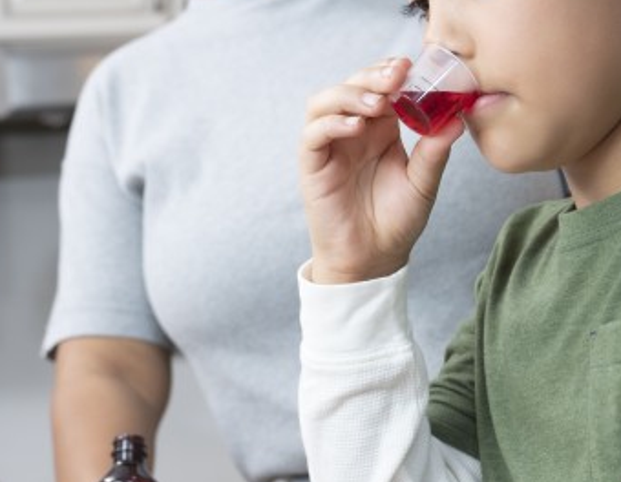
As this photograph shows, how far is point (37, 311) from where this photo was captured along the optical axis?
3.43 meters

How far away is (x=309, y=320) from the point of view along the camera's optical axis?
869mm

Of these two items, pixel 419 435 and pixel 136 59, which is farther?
pixel 136 59

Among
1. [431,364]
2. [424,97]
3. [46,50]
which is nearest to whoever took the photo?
[424,97]

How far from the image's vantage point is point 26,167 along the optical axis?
136 inches

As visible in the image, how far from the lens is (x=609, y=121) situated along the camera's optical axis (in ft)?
2.81

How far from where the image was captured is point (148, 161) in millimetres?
1351

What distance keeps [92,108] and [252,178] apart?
207 millimetres

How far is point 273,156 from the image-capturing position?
51.0 inches

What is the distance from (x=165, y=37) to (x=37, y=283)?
2.09 m

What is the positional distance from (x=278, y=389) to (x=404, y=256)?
408 mm

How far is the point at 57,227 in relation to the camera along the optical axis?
3441 millimetres

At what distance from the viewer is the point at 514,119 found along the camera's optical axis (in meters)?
0.83

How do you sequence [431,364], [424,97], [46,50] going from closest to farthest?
1. [424,97]
2. [431,364]
3. [46,50]

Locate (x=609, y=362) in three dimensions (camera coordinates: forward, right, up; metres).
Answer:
(0.80, 0.16, -0.06)

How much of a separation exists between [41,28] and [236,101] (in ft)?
6.15

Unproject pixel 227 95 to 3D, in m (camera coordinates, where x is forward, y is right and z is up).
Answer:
(1.34, -0.07, 0.13)

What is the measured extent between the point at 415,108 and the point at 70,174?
2.09 ft

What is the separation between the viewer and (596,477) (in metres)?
0.80

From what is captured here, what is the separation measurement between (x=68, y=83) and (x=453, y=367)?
2122 mm

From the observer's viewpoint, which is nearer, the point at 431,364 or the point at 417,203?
the point at 417,203

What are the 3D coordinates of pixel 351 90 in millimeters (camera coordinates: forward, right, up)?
(865, 24, 86)

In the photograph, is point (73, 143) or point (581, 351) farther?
point (73, 143)
